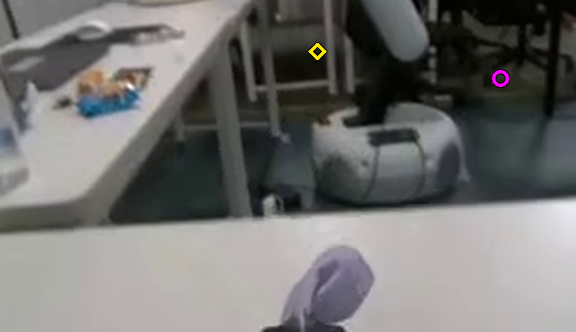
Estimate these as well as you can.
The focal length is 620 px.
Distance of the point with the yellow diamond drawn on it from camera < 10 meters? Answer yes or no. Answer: yes
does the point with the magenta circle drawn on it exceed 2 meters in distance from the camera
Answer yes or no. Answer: yes
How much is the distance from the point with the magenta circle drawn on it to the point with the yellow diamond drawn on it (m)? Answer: about 1.39 meters
